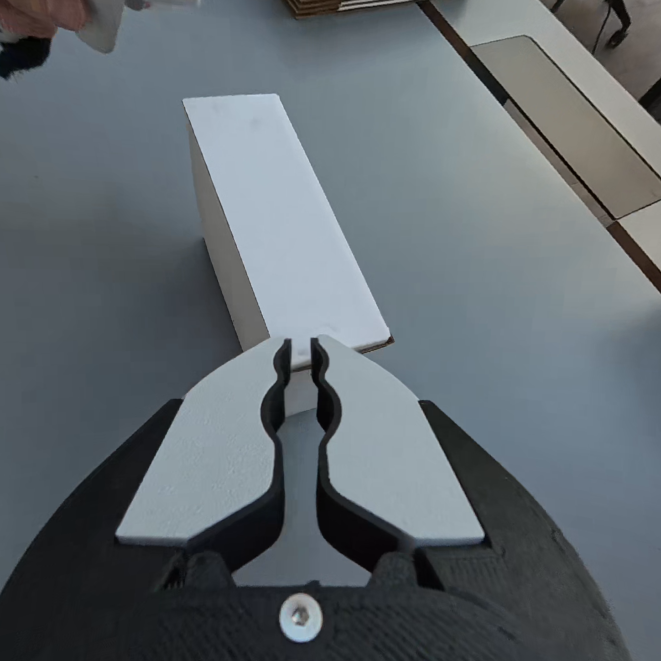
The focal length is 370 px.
In this picture, how far from the camera is the spot at pixel x=176, y=52? About 36.3 centimetres
What's the camera depth reading for the spot at pixel x=233, y=132? About 19.4 centimetres
From where this photo was taken, how far away is the spot at pixel x=592, y=134? About 44.6 centimetres
Please estimate how far the spot at pixel x=96, y=337 lies from the spot at pixel x=226, y=432. About 20.8 centimetres
Could you estimate how far the spot at pixel x=624, y=157 is from the camera? About 44.0 centimetres
I want the depth gap: how far behind the spot at pixel x=226, y=432 is the spot at pixel x=488, y=287? About 24.7 centimetres
please estimate depth for the spot at pixel x=96, y=337 About 23.8 centimetres
Roughly how far is the spot at pixel x=624, y=157 from the spot at pixel x=488, y=287 in the actual scene? About 25.6 centimetres
